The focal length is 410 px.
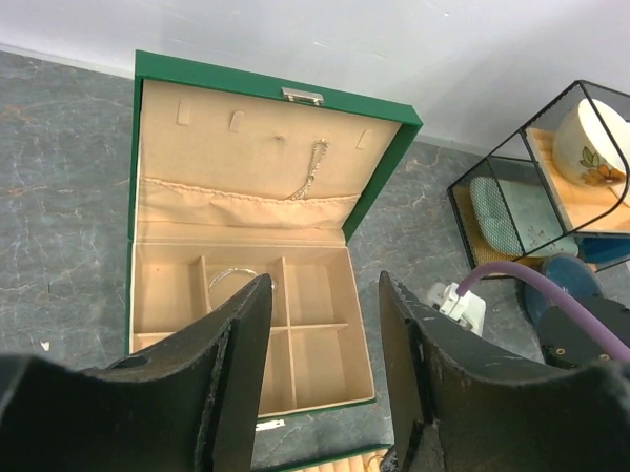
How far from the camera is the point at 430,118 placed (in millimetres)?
691

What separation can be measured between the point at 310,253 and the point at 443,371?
0.404 m

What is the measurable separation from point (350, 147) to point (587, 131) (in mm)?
293

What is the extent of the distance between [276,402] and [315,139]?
264mm

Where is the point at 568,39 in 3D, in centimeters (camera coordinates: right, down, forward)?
(35.8, -27.8, 56.2)

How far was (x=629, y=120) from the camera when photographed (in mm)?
554

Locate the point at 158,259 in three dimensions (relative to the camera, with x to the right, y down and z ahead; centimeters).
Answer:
(-15.8, 2.3, 42.0)

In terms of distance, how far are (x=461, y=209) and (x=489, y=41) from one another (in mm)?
245

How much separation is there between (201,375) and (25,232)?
1.392ft

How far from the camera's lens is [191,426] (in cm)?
6.4

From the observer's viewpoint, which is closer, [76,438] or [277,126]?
[76,438]

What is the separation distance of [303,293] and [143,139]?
248 millimetres

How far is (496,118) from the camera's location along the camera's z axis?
2.320 feet

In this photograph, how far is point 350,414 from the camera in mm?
454

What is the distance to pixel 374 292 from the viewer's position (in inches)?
20.94

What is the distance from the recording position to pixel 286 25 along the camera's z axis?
503 mm

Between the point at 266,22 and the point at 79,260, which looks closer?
the point at 79,260

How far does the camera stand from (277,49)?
0.534m

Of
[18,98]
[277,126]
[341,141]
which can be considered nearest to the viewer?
[277,126]

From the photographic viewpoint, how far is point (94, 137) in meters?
0.469

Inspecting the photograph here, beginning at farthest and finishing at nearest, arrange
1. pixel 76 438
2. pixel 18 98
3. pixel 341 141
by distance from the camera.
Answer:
pixel 18 98 > pixel 341 141 > pixel 76 438

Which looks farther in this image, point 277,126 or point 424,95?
point 424,95

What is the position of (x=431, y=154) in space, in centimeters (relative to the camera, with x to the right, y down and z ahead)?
(19.9, -14.0, 69.3)
